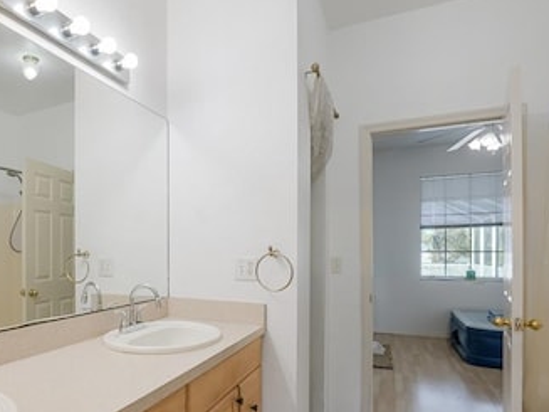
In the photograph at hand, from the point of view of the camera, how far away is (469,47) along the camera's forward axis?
271 cm

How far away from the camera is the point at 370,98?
110 inches

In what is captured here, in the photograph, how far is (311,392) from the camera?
2.51 m

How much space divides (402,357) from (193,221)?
3345 millimetres

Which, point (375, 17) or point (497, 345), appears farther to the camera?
point (497, 345)

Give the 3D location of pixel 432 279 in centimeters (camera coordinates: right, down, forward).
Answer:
(193, 101, 541)

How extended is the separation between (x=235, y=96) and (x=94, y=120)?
2.32 ft

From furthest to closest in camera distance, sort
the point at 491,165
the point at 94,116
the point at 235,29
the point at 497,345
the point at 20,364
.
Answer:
1. the point at 491,165
2. the point at 497,345
3. the point at 235,29
4. the point at 94,116
5. the point at 20,364

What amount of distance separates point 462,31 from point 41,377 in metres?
2.94

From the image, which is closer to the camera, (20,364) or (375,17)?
(20,364)

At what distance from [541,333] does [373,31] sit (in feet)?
6.85

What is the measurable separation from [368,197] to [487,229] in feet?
10.9

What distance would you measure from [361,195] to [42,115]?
201cm

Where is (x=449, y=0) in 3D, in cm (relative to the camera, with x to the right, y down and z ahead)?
(99, -122, 277)

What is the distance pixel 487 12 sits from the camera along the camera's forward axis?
2.72 m

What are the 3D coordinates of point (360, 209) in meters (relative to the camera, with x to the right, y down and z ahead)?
(0.51, 0.05, 2.71)

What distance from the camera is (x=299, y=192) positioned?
1.86 metres

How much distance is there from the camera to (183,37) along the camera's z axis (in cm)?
209

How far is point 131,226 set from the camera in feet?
5.76

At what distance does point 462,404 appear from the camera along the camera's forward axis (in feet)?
10.3

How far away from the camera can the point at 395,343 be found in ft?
16.0

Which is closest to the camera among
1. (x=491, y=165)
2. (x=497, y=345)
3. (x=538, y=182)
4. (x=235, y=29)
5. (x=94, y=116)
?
(x=94, y=116)

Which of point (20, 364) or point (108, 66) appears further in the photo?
point (108, 66)
